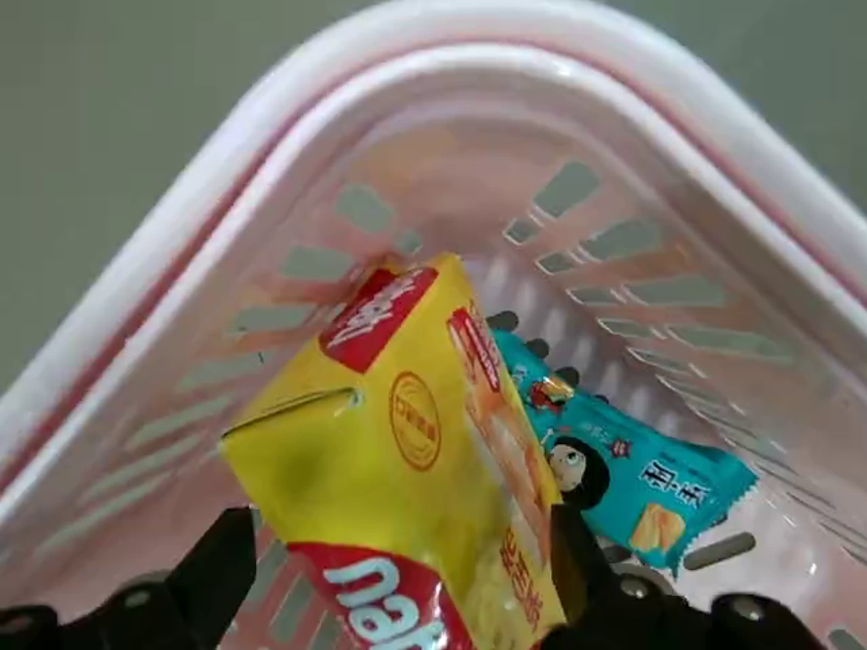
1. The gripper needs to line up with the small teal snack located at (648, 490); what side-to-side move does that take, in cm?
right: 8.8
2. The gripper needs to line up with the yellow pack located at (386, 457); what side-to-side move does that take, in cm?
left: 0.1
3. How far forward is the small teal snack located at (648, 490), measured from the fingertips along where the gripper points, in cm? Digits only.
3.8
